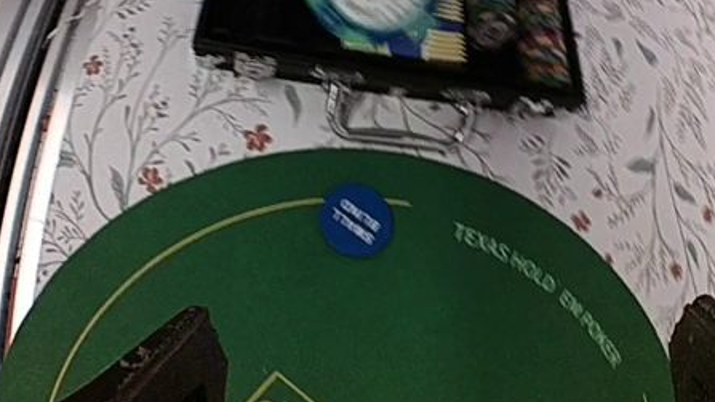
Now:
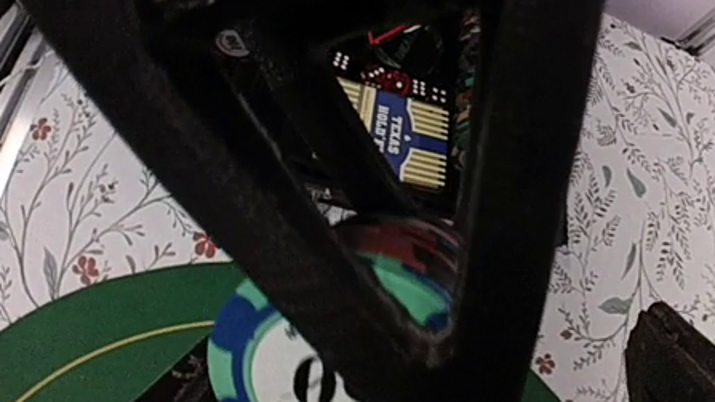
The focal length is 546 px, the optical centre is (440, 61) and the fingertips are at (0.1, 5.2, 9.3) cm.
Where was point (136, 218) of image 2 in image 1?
[190, 126]
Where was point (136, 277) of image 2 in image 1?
[197, 178]
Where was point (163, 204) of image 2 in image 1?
[213, 110]
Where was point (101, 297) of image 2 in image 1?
[167, 200]
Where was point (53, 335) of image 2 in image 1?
[127, 241]
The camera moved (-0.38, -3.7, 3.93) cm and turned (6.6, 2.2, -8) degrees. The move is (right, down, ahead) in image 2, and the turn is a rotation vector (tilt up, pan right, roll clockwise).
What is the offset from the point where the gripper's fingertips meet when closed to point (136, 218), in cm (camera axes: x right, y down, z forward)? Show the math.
Same point in image 1: (190, 126)
Lens distortion: too large to triangulate
Estimated depth ≈ 28.0 cm
Right of the camera ≈ -18.1 cm
Down from the camera ≈ 9.3 cm
Offset = (right, down, depth) − fingertips = (-18.1, 9.3, 28.0) − (0.1, 5.2, 9.3) = (-18.2, 4.1, 18.7) cm
If I closed now, would that point be between the fingertips? no
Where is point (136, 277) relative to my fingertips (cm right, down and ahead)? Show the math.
Same point in image 1: (197, 178)
Lens distortion: too large to triangulate
Estimated depth ≈ 26.0 cm
Right of the camera ≈ -17.3 cm
Down from the camera ≈ 12.3 cm
Offset = (right, down, depth) − fingertips = (-17.3, 12.3, 26.0) − (0.1, 5.2, 9.3) = (-17.4, 7.1, 16.7) cm
If I closed now, would that point be between the fingertips? no
